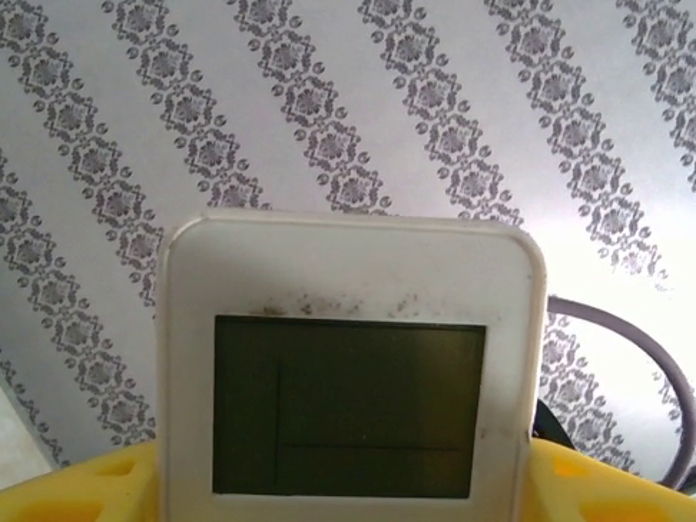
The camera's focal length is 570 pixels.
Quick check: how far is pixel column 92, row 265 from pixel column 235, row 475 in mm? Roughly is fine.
693mm
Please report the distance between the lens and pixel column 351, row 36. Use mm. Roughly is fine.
666mm
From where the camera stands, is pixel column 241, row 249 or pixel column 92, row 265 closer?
pixel column 241, row 249
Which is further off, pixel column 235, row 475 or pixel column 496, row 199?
pixel column 496, row 199
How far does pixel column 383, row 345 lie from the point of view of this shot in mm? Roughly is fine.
81mm
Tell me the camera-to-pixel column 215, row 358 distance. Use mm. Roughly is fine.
79mm
